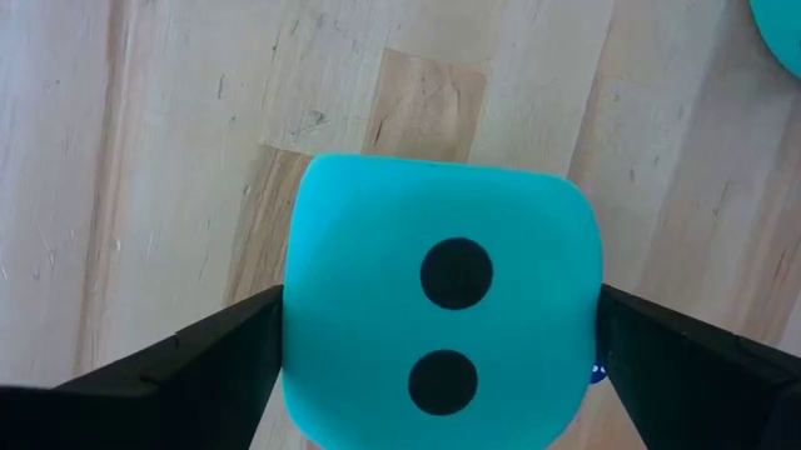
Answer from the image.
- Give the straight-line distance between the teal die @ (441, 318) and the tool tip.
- 0.015 m
